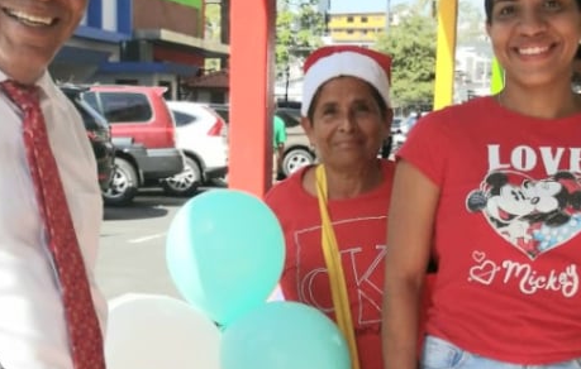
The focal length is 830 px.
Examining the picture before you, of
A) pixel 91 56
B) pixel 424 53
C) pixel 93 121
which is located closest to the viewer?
pixel 93 121

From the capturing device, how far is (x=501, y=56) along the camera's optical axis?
1.87m

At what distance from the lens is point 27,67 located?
1.51m

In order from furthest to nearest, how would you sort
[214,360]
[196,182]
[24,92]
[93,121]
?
[196,182] > [93,121] > [214,360] > [24,92]

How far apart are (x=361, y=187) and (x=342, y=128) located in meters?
0.17

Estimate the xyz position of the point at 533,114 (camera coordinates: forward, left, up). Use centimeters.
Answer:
(184, -54, 16)

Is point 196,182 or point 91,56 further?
point 91,56

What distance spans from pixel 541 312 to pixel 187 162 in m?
12.4

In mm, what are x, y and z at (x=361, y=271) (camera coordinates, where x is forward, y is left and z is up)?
(2170, -185, -226)

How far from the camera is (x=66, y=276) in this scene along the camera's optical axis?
1475 mm

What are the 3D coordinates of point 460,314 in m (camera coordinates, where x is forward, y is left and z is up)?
(1.76, -0.36, -0.27)

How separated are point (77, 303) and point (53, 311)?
0.05 m

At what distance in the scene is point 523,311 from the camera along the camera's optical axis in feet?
5.61

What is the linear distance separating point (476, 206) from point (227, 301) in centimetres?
84

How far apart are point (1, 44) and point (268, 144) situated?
1944 millimetres

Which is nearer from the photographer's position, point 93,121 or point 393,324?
point 393,324

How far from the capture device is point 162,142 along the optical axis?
13081 millimetres

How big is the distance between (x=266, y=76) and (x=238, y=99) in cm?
15

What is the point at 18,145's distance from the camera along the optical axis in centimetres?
146

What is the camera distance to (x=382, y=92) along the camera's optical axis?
92.6 inches

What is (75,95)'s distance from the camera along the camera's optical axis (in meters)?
10.9

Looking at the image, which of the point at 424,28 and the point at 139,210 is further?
the point at 424,28

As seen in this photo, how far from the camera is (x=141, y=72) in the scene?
2447cm
